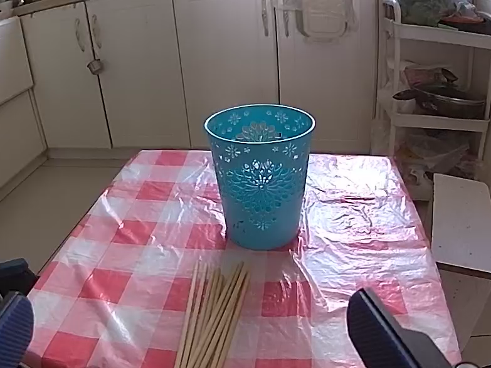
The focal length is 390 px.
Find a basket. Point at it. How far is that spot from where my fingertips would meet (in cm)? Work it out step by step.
Where the fingertips would meet: at (193, 293), depth ≈ 12.9 cm
Basket: at (258, 213), depth ≈ 46.1 cm
Ahead = object depth - fingertip depth = 46.1 - 12.9 = 33.2 cm
Right of the fingertips ≈ 8.1 cm
Down from the fingertips ≈ -0.5 cm
Distance = √(ahead² + right² + down²) = √(33.2² + 8.1² + (-0.5)²) = 34.2 cm
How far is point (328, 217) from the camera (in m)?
0.536
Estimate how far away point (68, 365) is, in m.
0.353
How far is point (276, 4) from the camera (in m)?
1.202
